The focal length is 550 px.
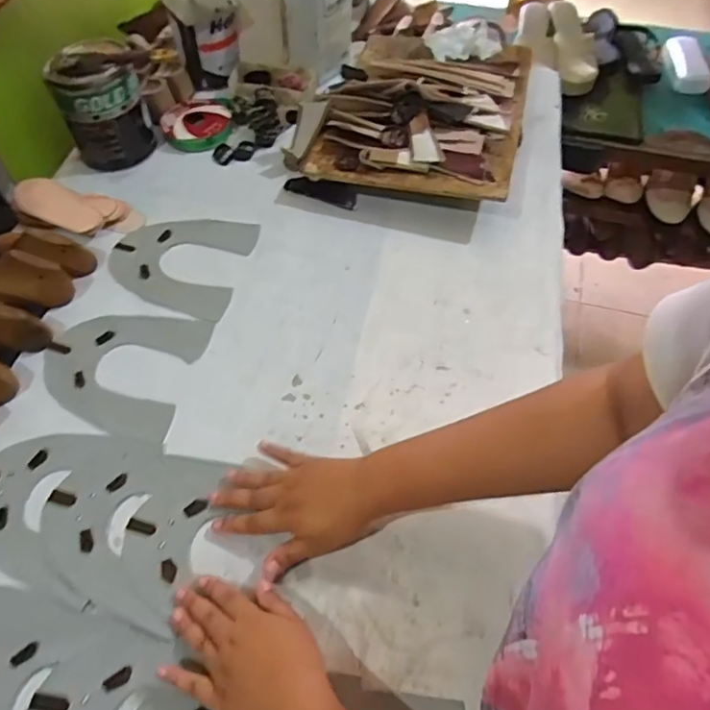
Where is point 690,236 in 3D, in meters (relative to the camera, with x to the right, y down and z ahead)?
(0.750, -0.265, 1.258)

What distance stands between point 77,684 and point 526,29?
3.880 ft

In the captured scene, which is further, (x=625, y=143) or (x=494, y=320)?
(x=625, y=143)

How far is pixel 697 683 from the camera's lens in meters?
0.173

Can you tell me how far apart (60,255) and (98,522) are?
1.021ft

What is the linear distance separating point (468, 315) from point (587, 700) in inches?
18.47

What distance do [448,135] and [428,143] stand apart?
33 millimetres

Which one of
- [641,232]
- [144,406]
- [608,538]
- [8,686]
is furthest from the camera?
[641,232]

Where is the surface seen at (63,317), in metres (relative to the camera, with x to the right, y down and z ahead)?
(-0.332, -0.043, 0.616)

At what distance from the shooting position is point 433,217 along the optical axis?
0.722 meters

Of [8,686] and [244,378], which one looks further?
[244,378]

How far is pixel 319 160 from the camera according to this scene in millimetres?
708

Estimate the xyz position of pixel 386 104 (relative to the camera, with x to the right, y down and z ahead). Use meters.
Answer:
(0.040, -0.323, 0.709)

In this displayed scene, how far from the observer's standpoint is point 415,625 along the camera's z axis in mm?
455

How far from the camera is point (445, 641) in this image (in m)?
0.448

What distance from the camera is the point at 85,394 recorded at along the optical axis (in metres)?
0.564

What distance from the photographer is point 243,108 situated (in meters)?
0.790

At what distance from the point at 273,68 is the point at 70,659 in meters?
0.817

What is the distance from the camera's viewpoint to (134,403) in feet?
1.851

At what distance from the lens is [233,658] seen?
39.5 cm

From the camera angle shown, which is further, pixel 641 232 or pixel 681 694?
pixel 641 232

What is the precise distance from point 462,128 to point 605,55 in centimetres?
61.8

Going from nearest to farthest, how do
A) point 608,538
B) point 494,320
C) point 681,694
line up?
point 681,694
point 608,538
point 494,320
